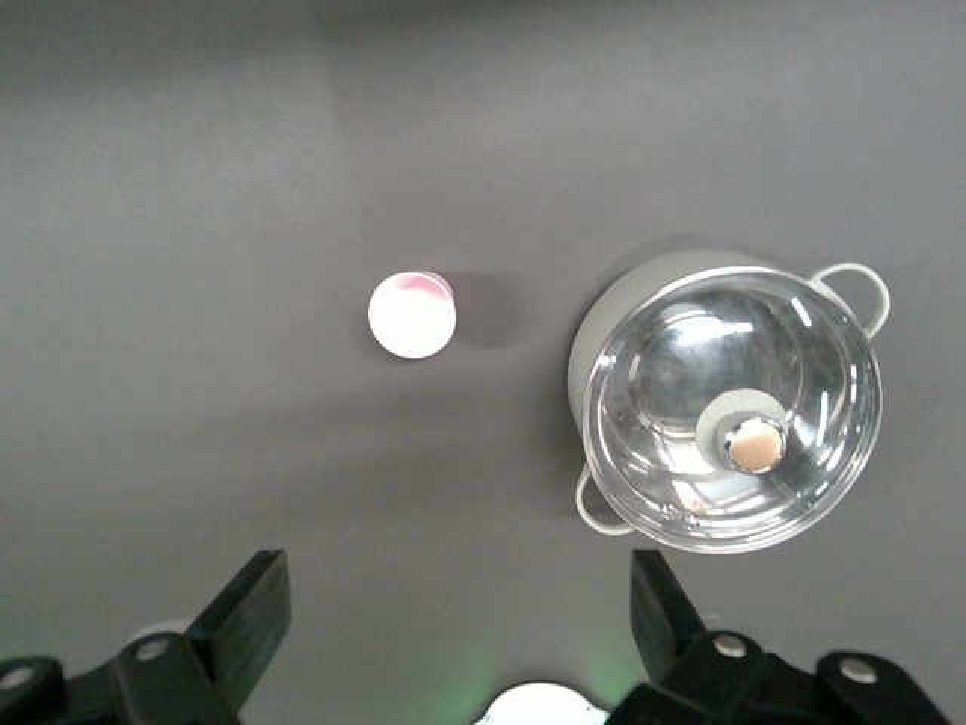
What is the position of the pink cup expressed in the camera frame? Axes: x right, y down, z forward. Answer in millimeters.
[-67, -43, 518]
